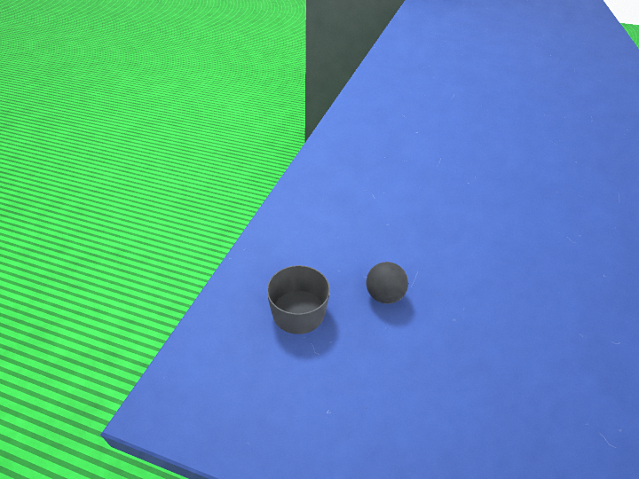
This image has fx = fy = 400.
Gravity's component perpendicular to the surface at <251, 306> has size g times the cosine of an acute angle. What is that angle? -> 0 deg
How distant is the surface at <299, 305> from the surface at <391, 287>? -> 95 mm
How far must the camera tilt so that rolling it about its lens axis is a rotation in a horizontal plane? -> 46 deg
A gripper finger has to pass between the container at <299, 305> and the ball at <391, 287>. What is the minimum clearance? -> 42 mm
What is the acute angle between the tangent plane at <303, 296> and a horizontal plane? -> 0 deg
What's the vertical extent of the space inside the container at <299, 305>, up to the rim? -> 35 mm
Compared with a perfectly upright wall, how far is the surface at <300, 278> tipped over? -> 5 deg
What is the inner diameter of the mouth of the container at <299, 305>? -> 58 mm
